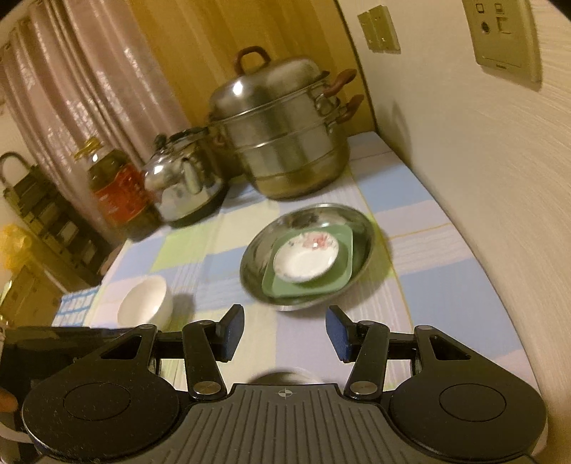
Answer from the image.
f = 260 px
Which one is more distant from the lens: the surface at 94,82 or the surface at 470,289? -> the surface at 94,82
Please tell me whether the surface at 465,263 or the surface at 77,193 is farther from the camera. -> the surface at 77,193
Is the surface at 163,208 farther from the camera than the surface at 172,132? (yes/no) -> no
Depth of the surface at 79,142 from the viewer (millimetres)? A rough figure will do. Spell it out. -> one thousand four hundred sixty-four millimetres
